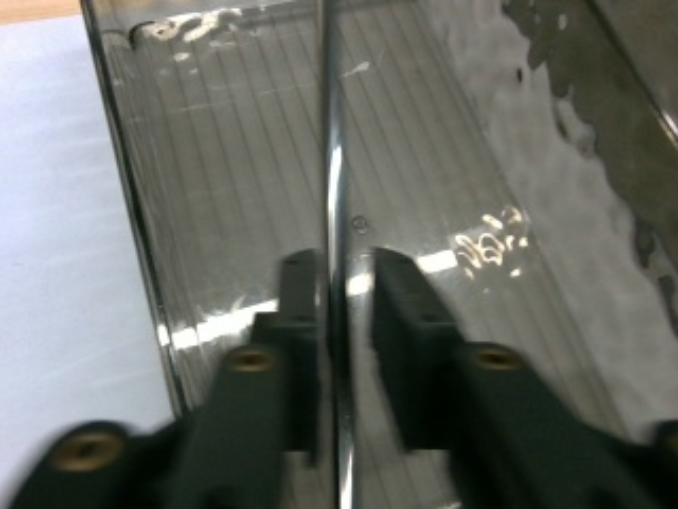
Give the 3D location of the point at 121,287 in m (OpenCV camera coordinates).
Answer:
(-0.084, 0.013, 0.172)

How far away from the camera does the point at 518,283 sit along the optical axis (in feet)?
0.649

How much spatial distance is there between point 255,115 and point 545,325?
0.504 feet

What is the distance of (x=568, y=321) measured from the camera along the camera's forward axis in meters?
0.195

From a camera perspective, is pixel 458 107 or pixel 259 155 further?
pixel 458 107

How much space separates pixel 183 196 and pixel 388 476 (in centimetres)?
13.4

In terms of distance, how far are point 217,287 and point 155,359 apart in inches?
1.38

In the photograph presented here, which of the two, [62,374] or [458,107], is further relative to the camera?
[458,107]

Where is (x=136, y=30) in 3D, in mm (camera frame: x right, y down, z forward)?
(-97, -107, 212)

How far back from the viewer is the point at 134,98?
0.657 feet

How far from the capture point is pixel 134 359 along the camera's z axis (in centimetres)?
16.4

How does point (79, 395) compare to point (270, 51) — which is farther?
point (270, 51)

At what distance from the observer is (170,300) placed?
17.3 centimetres

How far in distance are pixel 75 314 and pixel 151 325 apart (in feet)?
0.095

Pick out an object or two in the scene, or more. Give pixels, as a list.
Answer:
- thin shiny metal chopstick (331, 168)

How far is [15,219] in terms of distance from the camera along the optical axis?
0.571 ft

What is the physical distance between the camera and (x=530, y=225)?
20.5cm

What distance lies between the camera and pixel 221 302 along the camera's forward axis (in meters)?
0.176
